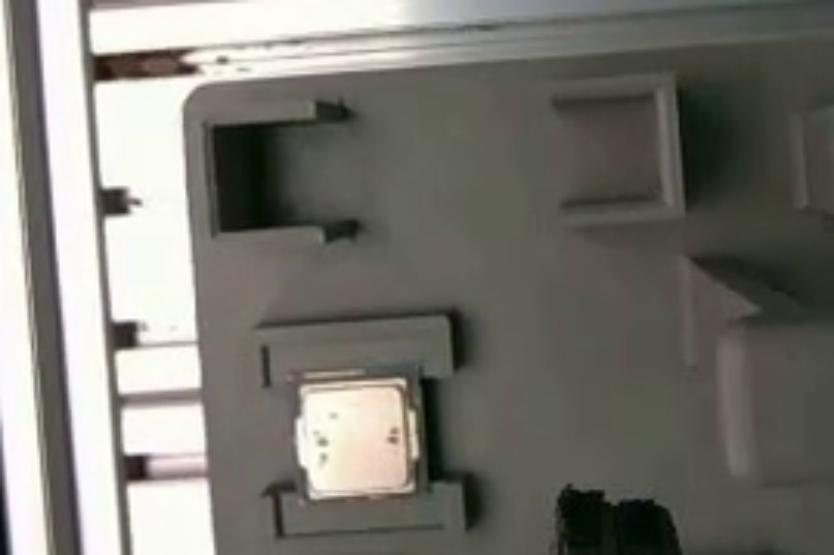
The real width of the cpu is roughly 3.5 cm.
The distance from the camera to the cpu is 34.5 cm.
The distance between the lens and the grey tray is 35.7 cm.
